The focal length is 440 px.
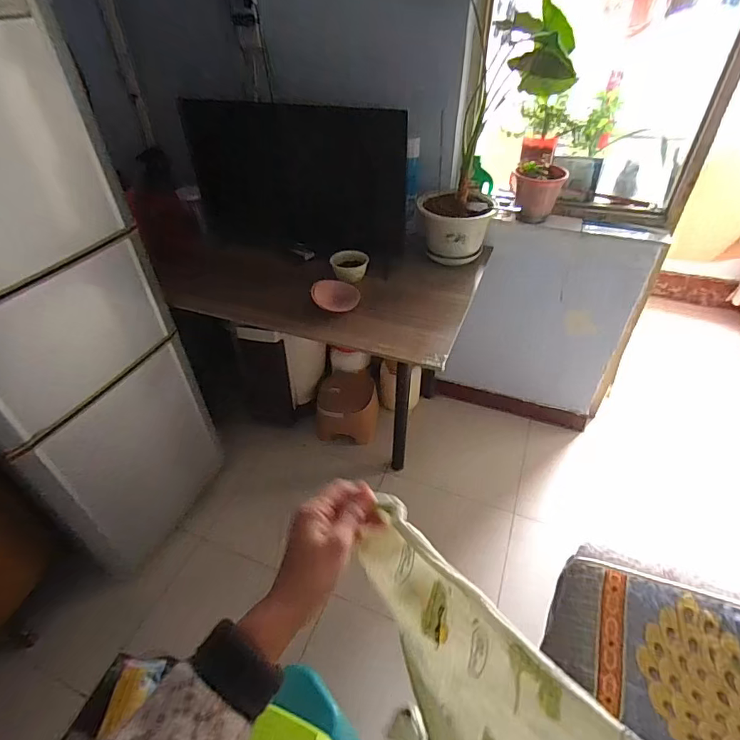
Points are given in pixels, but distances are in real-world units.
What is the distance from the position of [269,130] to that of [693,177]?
54.02 inches

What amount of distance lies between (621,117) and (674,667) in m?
1.71

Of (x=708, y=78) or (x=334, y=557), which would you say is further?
(x=708, y=78)

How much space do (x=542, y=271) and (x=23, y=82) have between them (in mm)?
1891

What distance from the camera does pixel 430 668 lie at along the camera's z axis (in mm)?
383

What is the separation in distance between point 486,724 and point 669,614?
31.01 inches

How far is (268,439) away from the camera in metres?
1.90

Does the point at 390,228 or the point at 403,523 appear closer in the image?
the point at 403,523

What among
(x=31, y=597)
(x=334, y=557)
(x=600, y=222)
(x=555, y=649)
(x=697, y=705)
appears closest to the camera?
(x=334, y=557)

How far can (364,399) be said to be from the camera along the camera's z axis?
193.4cm

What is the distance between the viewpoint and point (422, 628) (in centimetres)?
38.5

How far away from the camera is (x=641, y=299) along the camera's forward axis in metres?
1.59

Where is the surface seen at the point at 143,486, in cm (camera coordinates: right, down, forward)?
(-74.3, 38.3, 145.5)

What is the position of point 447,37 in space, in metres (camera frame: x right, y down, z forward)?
(0.227, -0.978, 1.302)

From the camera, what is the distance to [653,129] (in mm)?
1532

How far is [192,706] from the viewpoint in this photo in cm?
30.7

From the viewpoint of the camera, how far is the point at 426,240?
150.8 cm

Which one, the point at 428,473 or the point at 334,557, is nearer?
the point at 334,557

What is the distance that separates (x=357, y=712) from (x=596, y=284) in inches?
66.88

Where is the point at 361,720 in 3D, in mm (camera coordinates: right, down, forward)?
(-27, 1170, 1479)

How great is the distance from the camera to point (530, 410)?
2.03 metres

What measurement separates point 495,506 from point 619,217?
117.0 centimetres

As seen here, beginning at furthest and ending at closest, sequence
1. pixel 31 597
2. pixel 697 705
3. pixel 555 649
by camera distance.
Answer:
pixel 31 597 → pixel 555 649 → pixel 697 705
